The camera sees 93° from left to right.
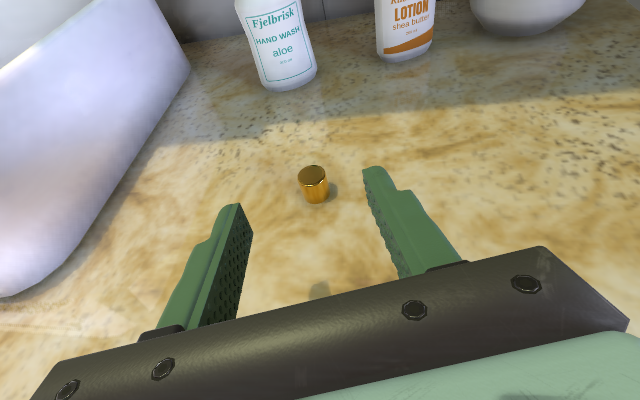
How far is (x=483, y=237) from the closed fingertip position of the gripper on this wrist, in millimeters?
138

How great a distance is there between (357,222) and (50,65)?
0.30 metres

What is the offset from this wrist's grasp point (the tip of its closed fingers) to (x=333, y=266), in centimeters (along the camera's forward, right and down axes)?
(6.9, 1.7, 4.7)

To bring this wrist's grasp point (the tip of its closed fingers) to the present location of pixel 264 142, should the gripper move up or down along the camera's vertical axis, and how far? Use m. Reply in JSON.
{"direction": "up", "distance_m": 0.063}

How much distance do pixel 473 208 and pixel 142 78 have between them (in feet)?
1.27

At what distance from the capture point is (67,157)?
0.905ft

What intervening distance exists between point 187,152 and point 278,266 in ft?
0.63

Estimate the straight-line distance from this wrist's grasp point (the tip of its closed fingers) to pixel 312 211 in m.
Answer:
0.10

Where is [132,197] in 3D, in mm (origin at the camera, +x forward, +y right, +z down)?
(313, -192, -3)

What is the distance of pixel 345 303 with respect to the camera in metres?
0.06

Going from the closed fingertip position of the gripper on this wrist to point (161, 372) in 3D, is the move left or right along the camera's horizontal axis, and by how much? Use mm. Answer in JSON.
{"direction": "left", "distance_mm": 24}

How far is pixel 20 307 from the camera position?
0.838 ft

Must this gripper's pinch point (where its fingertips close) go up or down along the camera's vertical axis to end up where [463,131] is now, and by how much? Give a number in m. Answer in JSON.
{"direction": "up", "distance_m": 0.064}

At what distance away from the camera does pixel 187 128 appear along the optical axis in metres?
0.37

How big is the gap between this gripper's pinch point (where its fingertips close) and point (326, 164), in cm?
13.9

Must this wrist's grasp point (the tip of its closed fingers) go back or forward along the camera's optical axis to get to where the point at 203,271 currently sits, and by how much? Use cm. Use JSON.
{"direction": "back", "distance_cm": 4.6}

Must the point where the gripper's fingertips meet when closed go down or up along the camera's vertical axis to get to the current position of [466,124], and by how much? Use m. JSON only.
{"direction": "up", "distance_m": 0.071}

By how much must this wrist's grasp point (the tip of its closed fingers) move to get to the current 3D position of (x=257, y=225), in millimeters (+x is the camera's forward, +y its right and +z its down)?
(106, -46, 20)

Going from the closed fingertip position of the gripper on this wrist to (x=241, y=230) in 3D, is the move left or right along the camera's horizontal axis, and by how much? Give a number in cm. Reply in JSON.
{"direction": "left", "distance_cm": 2.9}

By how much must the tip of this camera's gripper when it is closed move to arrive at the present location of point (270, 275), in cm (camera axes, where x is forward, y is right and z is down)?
(7.5, -3.0, 5.5)
